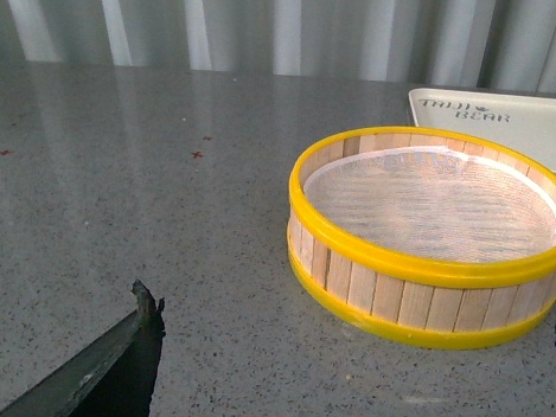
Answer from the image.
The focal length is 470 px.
depth of the surface at (106,11) = 78 centimetres
nearer to lens (the surface at (183,392) / the surface at (515,34)) = the surface at (183,392)
d_depth(the surface at (215,127), the surface at (382,321)) = 31 centimetres
dist the surface at (515,34) to the surface at (215,127) = 51 centimetres
distance camera to the surface at (433,321) = 28 centimetres
depth of the surface at (248,347) = 30 centimetres
